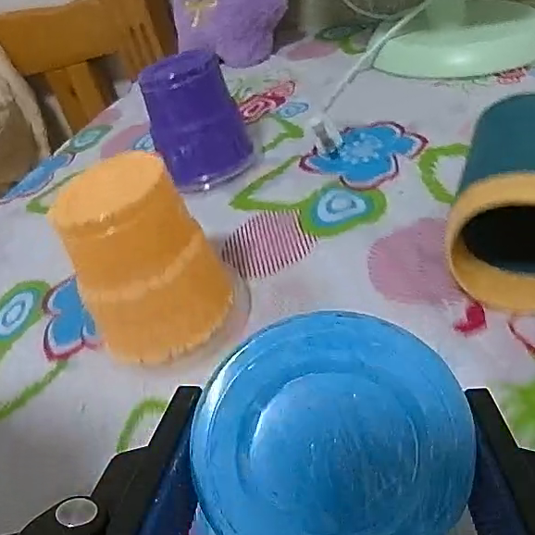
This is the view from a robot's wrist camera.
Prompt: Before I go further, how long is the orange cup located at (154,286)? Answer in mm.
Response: Measured end to end, the orange cup located at (154,286) is approximately 90 mm.

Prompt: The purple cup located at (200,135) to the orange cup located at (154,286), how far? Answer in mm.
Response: The distance of the purple cup located at (200,135) from the orange cup located at (154,286) is about 152 mm.

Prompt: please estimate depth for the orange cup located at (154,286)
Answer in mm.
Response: The camera sees the orange cup located at (154,286) at a depth of 221 mm.

